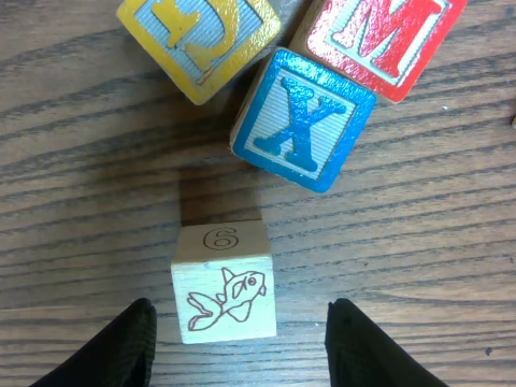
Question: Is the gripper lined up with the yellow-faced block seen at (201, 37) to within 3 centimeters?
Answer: no

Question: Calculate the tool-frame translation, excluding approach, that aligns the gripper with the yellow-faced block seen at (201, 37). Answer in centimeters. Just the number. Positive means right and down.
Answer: (-0.8, -6.9)

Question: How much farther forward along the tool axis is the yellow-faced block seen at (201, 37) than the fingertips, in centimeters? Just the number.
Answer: 2.3

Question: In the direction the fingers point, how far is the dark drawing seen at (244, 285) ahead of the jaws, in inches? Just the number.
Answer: 0.5

